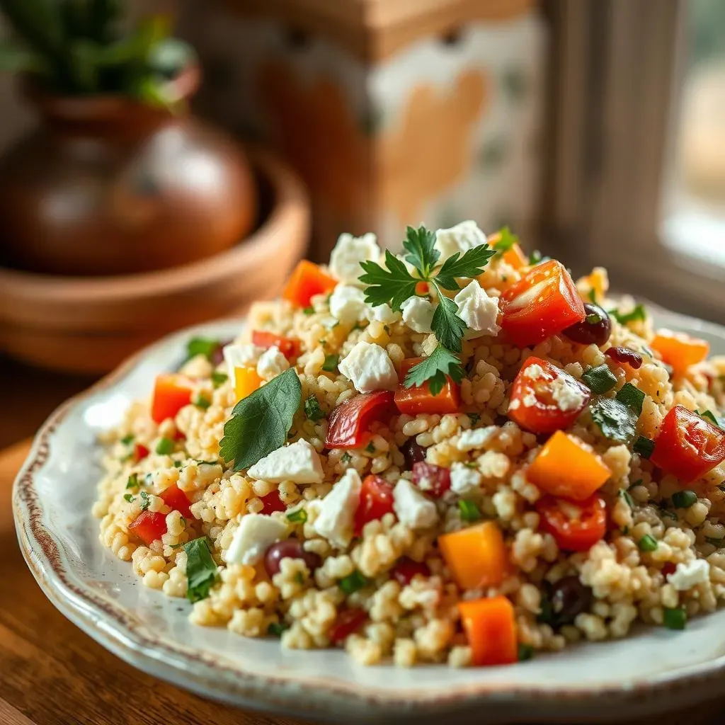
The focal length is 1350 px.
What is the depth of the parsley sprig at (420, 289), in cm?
41.4
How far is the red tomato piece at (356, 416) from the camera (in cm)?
40.2
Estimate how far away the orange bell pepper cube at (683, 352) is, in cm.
45.5
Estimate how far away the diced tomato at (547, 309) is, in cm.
40.9
